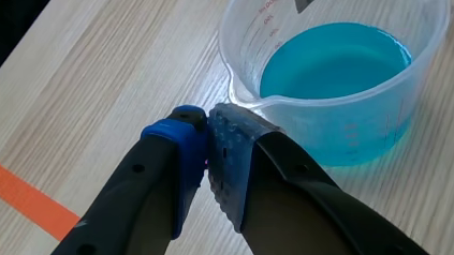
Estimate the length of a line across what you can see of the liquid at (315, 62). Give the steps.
Physical span ≈ 7.3 cm
Edges: (264, 70), (407, 50)
Apparent span = sqrt((407 - 264)^2 + (70 - 50)^2) = 144 px
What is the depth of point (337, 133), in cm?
18.7
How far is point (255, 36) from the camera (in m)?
0.226
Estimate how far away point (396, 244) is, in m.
0.068
